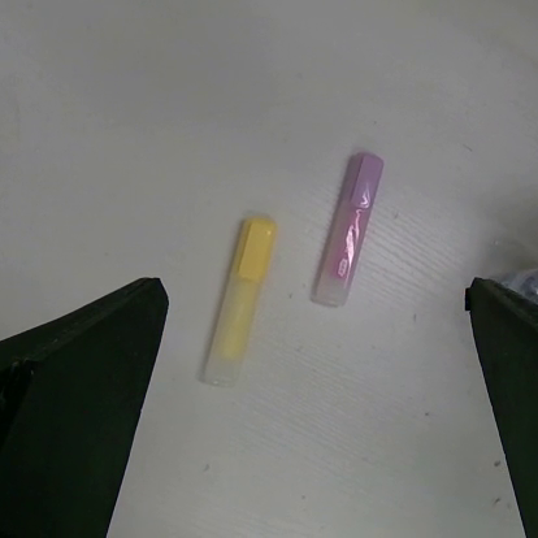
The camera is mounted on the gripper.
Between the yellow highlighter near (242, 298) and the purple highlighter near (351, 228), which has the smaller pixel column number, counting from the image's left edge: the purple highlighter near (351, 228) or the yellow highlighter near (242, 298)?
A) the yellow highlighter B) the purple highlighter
A)
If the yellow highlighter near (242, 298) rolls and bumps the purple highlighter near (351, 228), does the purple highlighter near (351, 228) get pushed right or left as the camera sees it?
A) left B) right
B)
